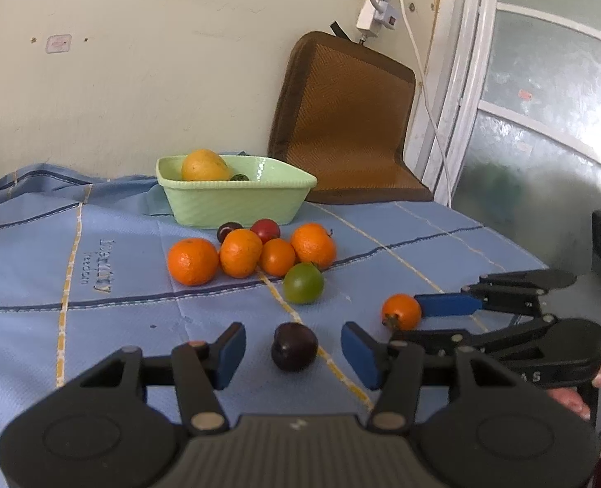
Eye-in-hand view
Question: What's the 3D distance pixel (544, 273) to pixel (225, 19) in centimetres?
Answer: About 49.6 centimeters.

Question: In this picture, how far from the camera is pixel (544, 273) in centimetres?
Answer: Close to 19.6 centimeters.

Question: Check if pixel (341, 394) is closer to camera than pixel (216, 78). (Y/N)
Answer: Y.

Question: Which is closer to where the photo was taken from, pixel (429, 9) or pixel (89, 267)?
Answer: I'd say pixel (89, 267).

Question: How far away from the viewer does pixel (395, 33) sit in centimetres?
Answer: I'd say 53.6 centimeters.

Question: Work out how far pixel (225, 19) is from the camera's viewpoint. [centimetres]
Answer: About 35.4 centimeters.

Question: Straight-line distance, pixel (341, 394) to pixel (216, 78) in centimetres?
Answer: approx 43.7 centimeters

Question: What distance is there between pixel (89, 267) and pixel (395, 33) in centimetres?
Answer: Around 69.5 centimeters, point to point.

